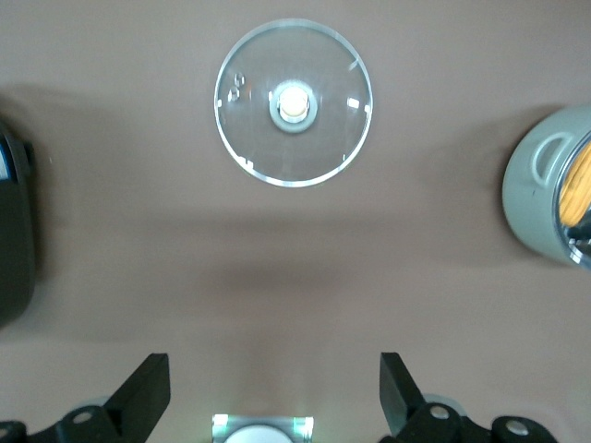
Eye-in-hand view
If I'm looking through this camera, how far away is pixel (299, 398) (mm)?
647 millimeters.

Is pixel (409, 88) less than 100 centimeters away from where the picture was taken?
yes

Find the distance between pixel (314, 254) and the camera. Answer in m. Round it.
0.59 meters or so.

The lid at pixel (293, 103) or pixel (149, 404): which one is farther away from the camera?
I think the lid at pixel (293, 103).

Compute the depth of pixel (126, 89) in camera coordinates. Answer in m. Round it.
Somewhere near 0.52 meters.

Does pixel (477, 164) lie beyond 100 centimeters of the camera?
no

